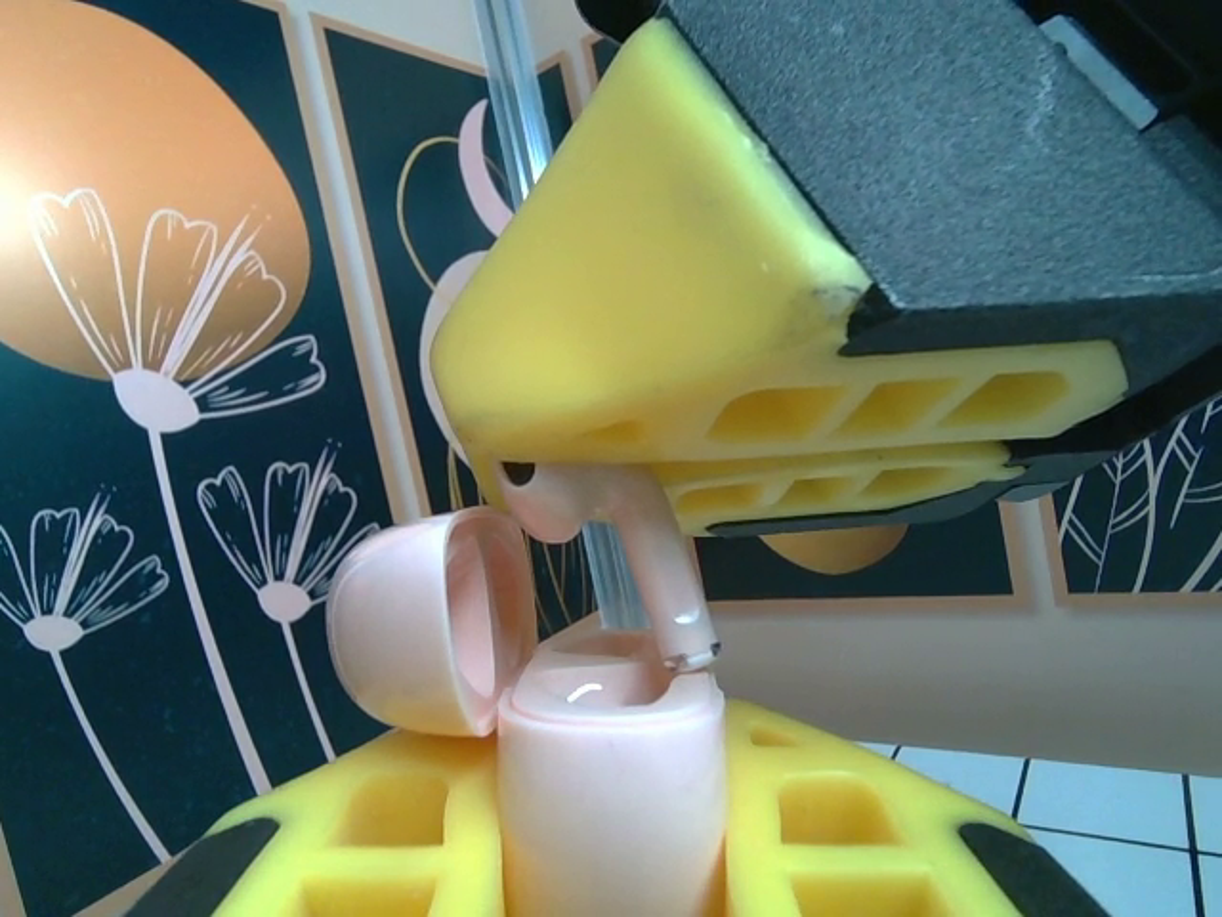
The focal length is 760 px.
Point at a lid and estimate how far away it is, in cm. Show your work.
Pixel: (430, 602)
Opposite edges: (422, 522), (442, 735)
Apparent size = sqrt((442 - 422)^2 + (735 - 522)^2) = 214 px
Actual size: about 2.0 cm
Depth = focal length * actual size / apparent size = 760 * 2.0 / 214 = 7.1 cm
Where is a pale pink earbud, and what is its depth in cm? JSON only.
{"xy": [554, 501], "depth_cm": 7.5}
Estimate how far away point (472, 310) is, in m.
0.07
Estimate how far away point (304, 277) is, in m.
0.62
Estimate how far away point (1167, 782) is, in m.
0.53
